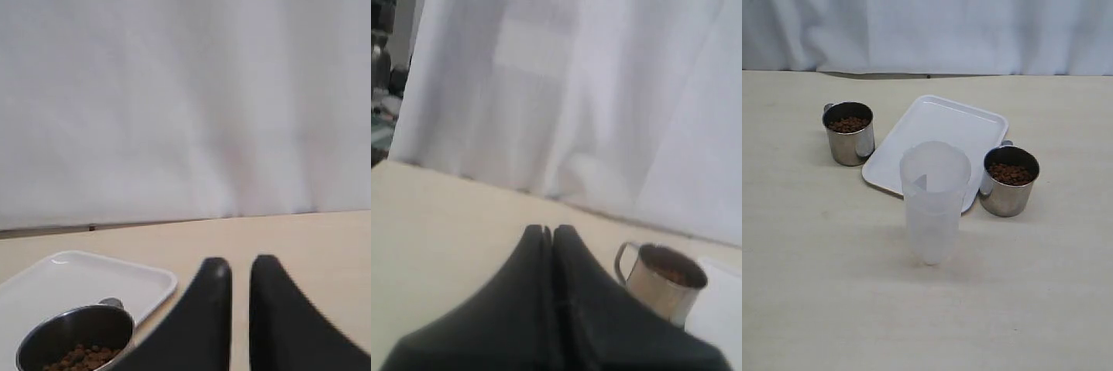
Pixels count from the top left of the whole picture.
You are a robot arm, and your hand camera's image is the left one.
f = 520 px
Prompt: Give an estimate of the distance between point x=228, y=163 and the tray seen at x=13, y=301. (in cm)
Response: Roughly 28.4 centimetres in a straight line.

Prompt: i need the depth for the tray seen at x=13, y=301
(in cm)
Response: I'd say 54.4 centimetres.

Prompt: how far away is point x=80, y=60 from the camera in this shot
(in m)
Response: It's roughly 0.580 metres from the lens.

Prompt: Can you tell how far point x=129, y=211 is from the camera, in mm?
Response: Estimated at 662 millimetres.

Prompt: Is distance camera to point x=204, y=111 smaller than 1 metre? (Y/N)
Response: Y

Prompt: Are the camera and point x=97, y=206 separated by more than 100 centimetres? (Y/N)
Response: N

